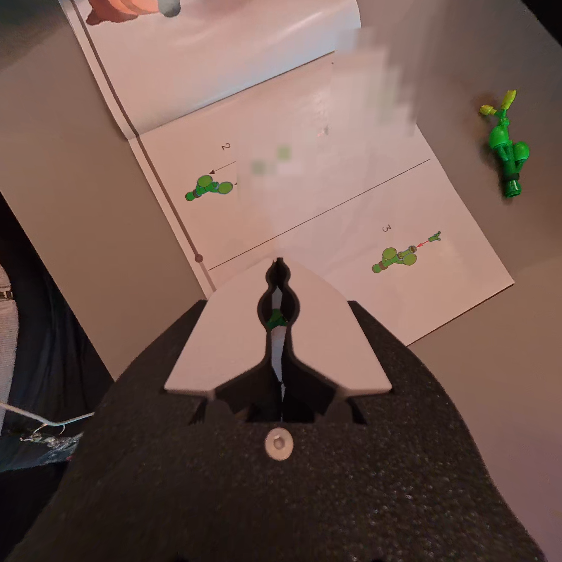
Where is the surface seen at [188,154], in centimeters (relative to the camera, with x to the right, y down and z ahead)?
(-5.9, -8.2, 15.2)

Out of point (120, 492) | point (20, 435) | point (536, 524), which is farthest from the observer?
point (20, 435)

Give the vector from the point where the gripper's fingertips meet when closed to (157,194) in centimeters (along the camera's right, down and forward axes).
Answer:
(-7.7, -4.4, 0.6)

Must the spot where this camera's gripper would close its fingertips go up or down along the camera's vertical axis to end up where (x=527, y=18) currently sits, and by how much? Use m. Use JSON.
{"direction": "up", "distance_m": 0.185}

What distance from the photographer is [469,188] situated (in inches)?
6.21

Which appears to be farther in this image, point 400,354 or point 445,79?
point 445,79

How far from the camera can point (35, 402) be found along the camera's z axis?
0.722 feet

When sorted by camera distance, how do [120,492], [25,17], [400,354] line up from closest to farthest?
[120,492], [400,354], [25,17]

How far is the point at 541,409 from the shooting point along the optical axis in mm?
141

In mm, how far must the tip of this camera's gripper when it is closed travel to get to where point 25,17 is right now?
242

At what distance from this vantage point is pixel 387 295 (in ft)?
0.482

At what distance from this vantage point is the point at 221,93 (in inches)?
6.20

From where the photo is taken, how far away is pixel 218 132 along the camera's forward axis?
0.507 feet

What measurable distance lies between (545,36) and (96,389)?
497 millimetres

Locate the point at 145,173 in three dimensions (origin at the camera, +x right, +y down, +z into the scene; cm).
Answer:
(-8.6, -6.9, 15.0)

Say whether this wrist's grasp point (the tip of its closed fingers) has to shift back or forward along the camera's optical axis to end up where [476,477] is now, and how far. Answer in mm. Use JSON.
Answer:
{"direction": "back", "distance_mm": 95}

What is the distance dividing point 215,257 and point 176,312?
0.041 m

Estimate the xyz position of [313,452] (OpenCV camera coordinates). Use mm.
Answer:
(7, 35, 48)

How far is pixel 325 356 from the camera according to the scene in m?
0.072

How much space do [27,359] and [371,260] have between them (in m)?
0.300

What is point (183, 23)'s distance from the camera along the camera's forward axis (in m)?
0.162

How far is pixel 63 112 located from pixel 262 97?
0.130 m

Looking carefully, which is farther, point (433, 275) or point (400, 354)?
point (433, 275)

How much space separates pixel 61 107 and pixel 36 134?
0.078ft

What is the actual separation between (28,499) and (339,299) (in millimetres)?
899

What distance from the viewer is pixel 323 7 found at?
16.1 centimetres

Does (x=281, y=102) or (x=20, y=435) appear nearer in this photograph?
(x=281, y=102)
